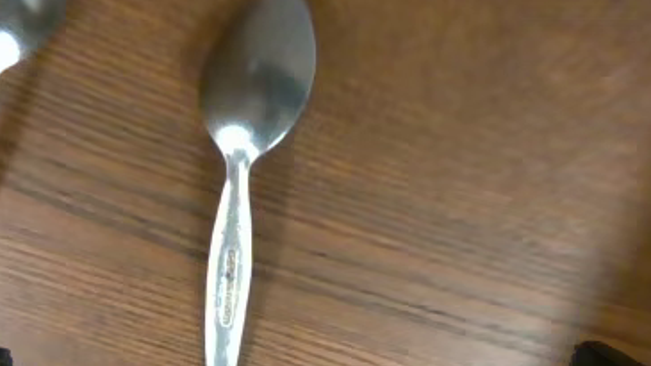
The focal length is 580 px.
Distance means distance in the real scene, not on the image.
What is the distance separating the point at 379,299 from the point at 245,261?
41 mm

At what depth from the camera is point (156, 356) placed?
0.17 m

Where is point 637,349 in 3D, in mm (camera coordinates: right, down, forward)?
(93, 50, 178)

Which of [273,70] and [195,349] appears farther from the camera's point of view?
[195,349]

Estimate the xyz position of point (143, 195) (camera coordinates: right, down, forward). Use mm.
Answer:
(-50, 3, 158)

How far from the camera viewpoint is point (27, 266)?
0.16m

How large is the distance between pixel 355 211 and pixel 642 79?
0.09m

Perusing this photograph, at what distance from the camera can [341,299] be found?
16.9 cm

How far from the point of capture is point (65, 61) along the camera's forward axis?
14.8 centimetres

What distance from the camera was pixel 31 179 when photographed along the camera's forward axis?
15.5cm

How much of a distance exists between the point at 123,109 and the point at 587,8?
0.411ft

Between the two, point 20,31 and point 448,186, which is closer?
point 20,31

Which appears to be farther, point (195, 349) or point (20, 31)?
point (195, 349)

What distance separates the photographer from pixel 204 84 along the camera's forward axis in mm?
149

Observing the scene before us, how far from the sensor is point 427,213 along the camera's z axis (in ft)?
0.54

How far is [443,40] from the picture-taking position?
15.3cm

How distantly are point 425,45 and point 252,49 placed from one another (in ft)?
0.15

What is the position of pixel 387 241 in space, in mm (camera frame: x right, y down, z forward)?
(17, 17, 166)

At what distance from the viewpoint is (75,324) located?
16.6 cm

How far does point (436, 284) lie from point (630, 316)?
0.06 meters

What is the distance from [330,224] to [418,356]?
4.9 cm
